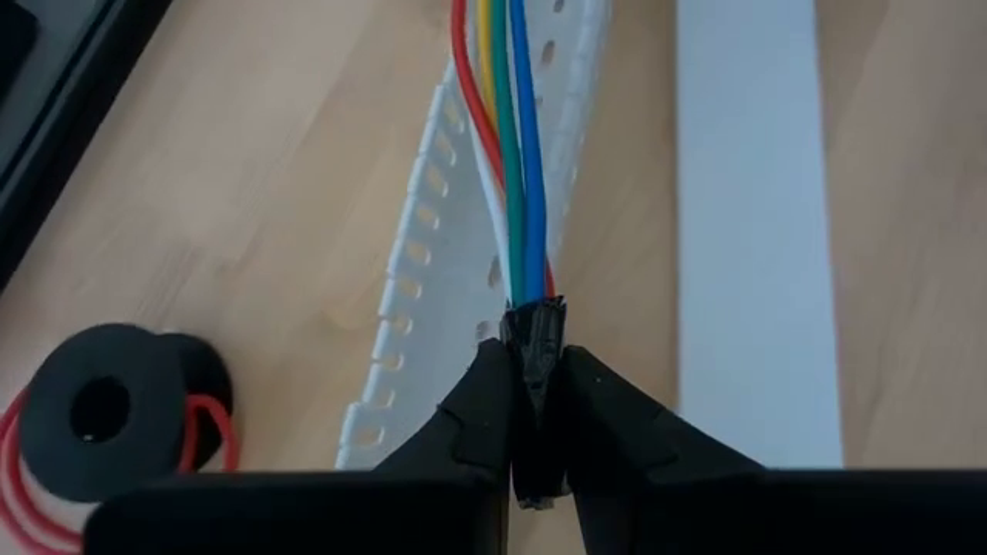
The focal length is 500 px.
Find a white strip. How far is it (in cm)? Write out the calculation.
Position in the image: (759, 392)
Opposite edges: (680, 234), (827, 232)
Apparent span = sqrt((827 - 680)^2 + (234 - 232)^2) = 147 px
Physical span: about 5.0 cm
Distance = focal length * physical span / apparent span = 500 * 5.0 / 147 = 17.0 cm
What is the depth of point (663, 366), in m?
0.184
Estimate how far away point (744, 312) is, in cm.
17.7
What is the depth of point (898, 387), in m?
0.166
